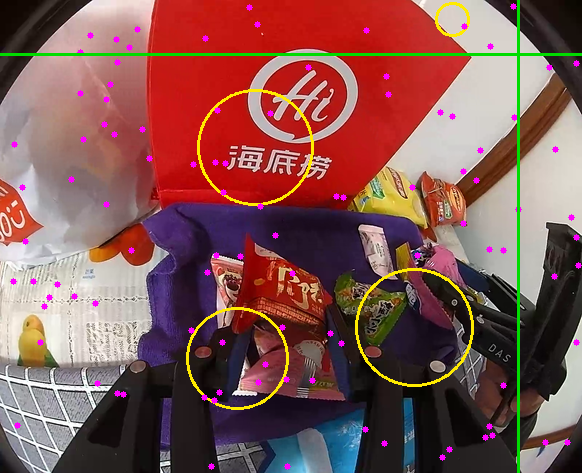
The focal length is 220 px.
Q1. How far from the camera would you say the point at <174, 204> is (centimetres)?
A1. 18.9 cm.

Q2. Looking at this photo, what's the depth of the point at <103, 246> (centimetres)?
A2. 18.1 cm.

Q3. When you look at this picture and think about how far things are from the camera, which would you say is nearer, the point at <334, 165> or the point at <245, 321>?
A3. The point at <245, 321>.

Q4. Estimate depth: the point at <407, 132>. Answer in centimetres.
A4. 16.9 cm.

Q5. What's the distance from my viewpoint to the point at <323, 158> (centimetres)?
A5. 19.3 cm.

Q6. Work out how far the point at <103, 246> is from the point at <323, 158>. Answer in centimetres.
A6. 24.4 cm.

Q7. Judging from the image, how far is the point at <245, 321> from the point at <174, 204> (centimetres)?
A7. 15.0 cm.

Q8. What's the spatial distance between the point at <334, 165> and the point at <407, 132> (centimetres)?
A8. 8.3 cm.

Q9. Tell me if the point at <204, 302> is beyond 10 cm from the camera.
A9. Yes.

